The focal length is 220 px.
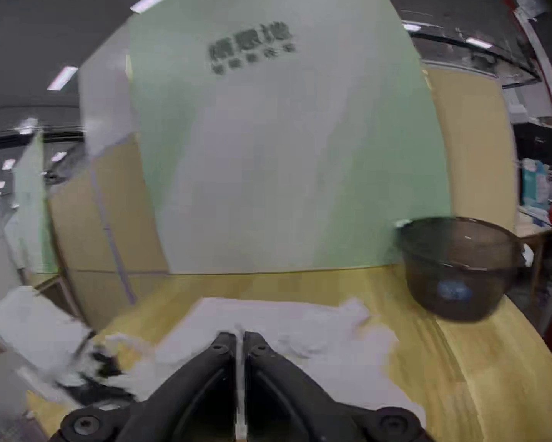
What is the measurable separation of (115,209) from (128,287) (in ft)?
1.51

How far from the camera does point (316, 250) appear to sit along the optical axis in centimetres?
72.1

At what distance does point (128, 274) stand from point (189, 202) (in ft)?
2.03

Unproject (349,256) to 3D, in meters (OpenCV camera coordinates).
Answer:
(0.247, 0.112, 0.699)

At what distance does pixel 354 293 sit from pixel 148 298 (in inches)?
27.97

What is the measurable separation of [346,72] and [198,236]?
0.79 metres

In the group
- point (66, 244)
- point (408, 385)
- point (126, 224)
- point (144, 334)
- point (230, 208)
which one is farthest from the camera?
point (66, 244)

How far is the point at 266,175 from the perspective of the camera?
2.327 ft

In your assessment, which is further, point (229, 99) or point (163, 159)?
point (163, 159)

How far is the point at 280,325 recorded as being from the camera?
0.48 m

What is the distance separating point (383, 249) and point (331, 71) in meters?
0.59

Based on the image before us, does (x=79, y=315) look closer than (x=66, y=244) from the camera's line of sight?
No

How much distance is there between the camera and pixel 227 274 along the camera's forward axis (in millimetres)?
819

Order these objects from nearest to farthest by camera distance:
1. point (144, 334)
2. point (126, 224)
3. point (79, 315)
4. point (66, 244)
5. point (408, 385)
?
point (408, 385) → point (144, 334) → point (126, 224) → point (66, 244) → point (79, 315)

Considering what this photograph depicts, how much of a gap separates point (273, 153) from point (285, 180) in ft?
0.31

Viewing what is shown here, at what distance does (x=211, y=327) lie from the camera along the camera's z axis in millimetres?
489

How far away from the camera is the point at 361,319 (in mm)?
453

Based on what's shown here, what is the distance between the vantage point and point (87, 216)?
0.99m

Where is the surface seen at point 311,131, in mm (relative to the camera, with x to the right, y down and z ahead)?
(118, -278, 650)

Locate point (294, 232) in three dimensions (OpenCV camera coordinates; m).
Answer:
(0.062, 0.038, 0.726)

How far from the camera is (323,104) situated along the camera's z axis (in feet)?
2.04

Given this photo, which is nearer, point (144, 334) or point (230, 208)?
point (144, 334)

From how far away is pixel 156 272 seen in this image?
0.92 metres
